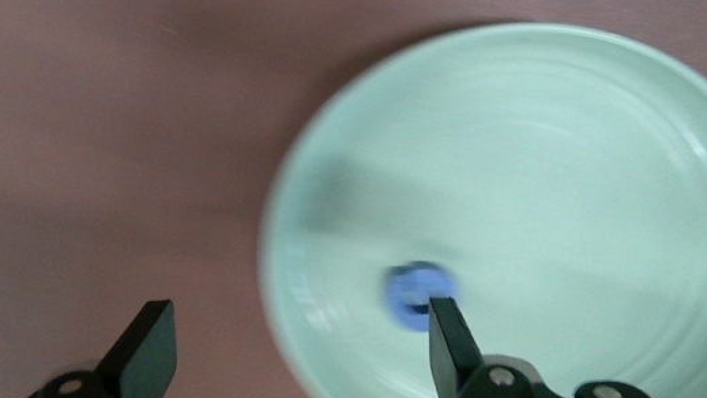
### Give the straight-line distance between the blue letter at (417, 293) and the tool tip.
79 millimetres.

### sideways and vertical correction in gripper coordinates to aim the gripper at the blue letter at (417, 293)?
Right 47 millimetres, down 21 millimetres.

